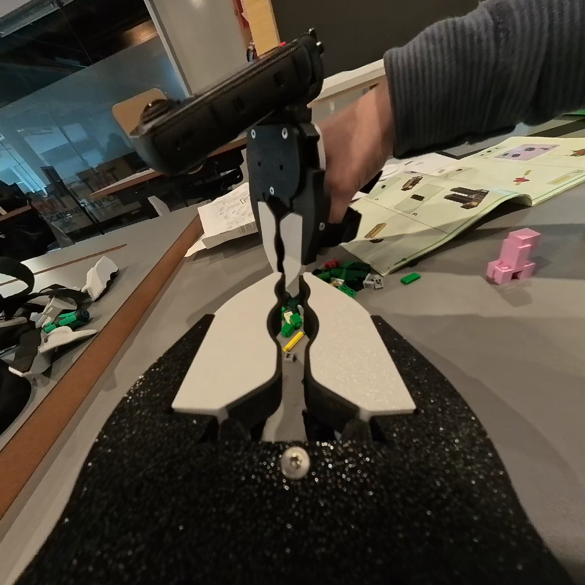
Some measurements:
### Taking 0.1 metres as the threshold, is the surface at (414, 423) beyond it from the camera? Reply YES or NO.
NO.

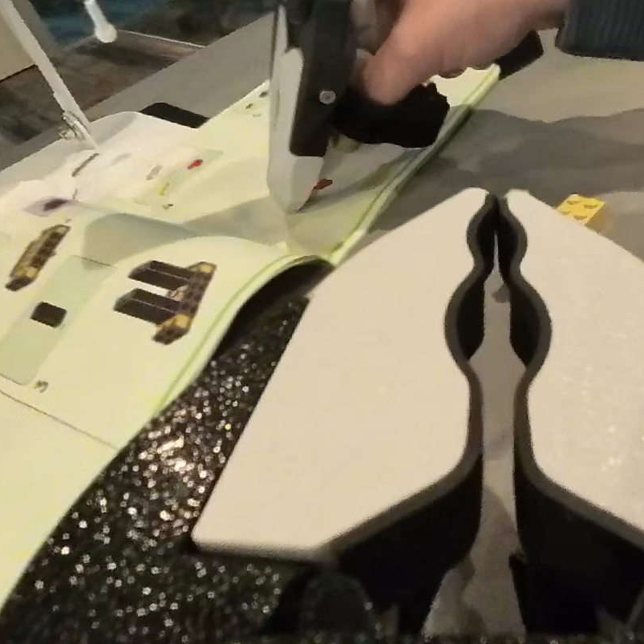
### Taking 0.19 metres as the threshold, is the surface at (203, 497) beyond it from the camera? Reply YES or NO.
NO.

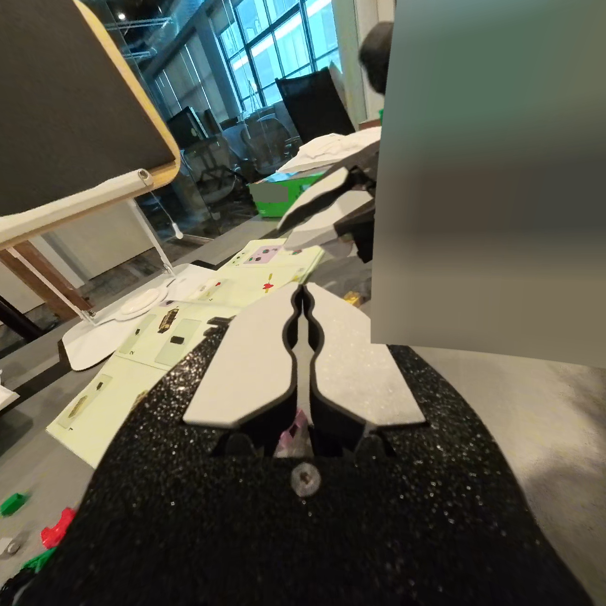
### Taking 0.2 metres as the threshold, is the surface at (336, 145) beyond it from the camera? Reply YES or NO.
YES.

